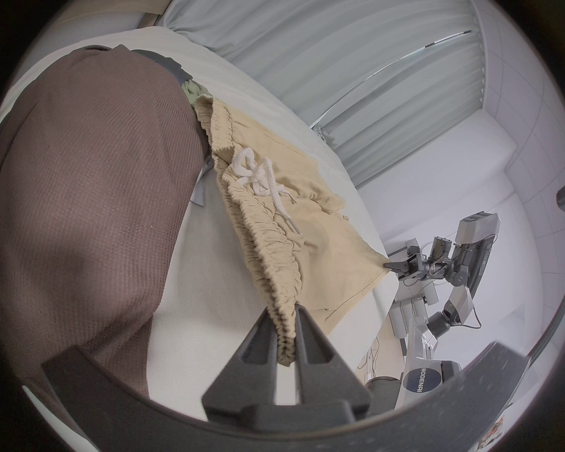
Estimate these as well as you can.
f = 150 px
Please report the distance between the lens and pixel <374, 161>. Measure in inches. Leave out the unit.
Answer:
67.5
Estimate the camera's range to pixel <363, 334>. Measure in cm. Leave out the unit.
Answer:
28.2
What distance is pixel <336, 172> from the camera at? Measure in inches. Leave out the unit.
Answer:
36.3
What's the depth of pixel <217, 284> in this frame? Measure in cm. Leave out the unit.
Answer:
13.8
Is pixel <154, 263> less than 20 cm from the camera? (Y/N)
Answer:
Y
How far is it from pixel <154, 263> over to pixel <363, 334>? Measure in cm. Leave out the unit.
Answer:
40.7
